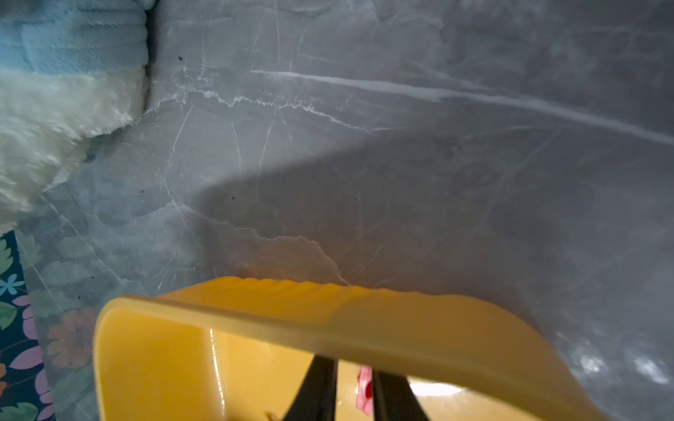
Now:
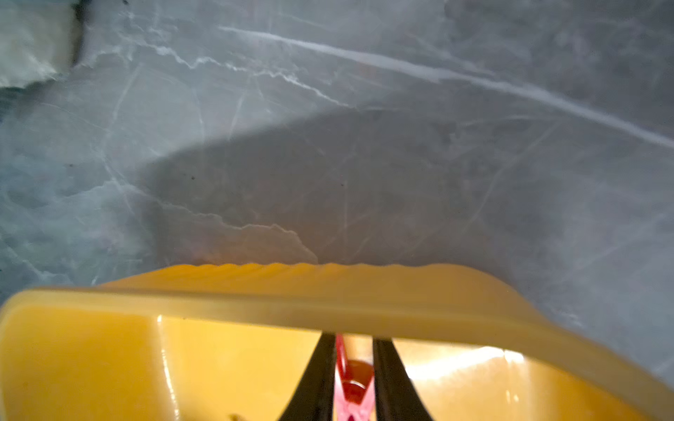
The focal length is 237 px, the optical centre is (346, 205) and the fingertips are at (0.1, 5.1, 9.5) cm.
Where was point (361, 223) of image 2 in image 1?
[374, 233]
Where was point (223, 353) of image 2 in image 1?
[262, 357]
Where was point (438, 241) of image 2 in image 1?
[446, 249]
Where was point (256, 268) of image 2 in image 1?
[291, 285]
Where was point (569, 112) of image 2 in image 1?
[568, 119]
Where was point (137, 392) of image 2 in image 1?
[192, 382]
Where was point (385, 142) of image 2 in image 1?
[392, 158]
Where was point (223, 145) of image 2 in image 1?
[256, 168]
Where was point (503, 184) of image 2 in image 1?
[506, 192]
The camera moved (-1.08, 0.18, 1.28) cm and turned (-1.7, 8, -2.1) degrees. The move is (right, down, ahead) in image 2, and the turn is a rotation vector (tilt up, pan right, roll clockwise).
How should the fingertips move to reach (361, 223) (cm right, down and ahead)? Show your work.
Match in image 1: (374, 233)
Lens distortion: small
With the camera's turn undone = (374, 233) rotated by (1.7, -8, 2.1) degrees = (340, 226)
Disparity in x = 340 - 361 = -21 px
Pixels from centre = 340 - 346 = -6 px
Depth = (focal length × move right - pixels from centre × move ahead) / disparity = (237 × (-1.08) - (-6) × 1.28) / (-21) = (-255.96 - (-7.68)) / (-21) = -248.28 / (-21) = 11.8 cm
Right of the camera = (x - centre x) × depth / focal length = (361 - 346) × 11.8 / 237 = 0.7 cm
Down from the camera = (y - centre y) × depth / focal length = (223 - 205) × 11.8 / 237 = 0.9 cm
Offset = (right, down, depth) - fingertips = (0.7, 0.9, 11.8) - (0.1, 5.1, 9.5) = (0.6, -4.2, 2.3) cm
Would closing now pinch that exact spot? no
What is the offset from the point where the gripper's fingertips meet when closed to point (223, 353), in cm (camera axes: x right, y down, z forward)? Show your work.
Match in image 1: (262, 357)
Lens distortion: small
With the camera's turn undone = (262, 357) rotated by (1.7, -8, 2.1) degrees = (219, 353)
Disparity in x = 219 - 223 = -4 px, too small to triangulate
Estimated depth ≈ 14.8 cm
Right of the camera ≈ -7.8 cm
Down from the camera ≈ 8.7 cm
Offset = (right, down, depth) - fingertips = (-7.8, 8.7, 14.8) - (0.1, 5.1, 9.5) = (-7.9, 3.6, 5.3) cm
Would closing now pinch that exact spot? no
